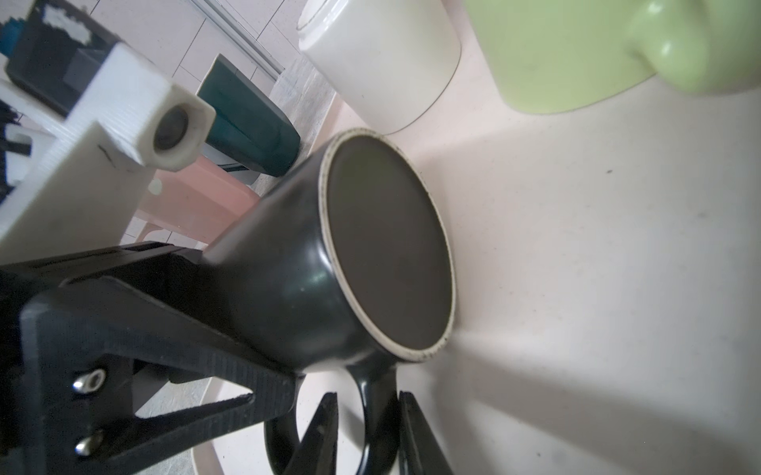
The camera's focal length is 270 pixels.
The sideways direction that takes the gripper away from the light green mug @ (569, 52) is left.
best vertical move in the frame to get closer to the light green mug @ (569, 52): up
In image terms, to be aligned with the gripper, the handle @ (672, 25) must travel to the left.
